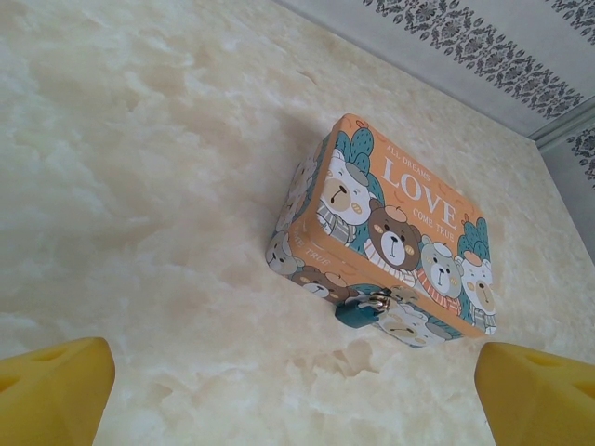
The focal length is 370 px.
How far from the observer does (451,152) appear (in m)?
0.54

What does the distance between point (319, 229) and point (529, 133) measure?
80.1 cm

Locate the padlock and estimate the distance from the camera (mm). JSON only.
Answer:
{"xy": [359, 311], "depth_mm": 279}

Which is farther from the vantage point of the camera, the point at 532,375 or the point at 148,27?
the point at 148,27

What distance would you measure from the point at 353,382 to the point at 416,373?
0.07 m

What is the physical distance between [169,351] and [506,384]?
18.6 centimetres

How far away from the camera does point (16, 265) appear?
196mm

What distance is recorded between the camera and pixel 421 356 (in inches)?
12.80

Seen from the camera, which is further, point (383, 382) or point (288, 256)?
point (383, 382)

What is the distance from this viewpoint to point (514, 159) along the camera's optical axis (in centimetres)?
66.1

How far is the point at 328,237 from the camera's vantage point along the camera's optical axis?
0.23m

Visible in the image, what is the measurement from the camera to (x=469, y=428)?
0.32 meters

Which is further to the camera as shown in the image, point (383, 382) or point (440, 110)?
point (440, 110)

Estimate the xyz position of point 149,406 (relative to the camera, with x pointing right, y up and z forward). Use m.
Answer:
(-0.079, -0.100, 0.200)

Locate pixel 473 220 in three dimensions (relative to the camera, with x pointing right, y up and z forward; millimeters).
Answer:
(166, 5, 330)

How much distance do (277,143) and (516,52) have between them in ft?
1.73

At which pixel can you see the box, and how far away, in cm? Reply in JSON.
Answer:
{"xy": [401, 232], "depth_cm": 26.6}

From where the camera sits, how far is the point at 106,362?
0.303ft

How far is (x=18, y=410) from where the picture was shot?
0.06m
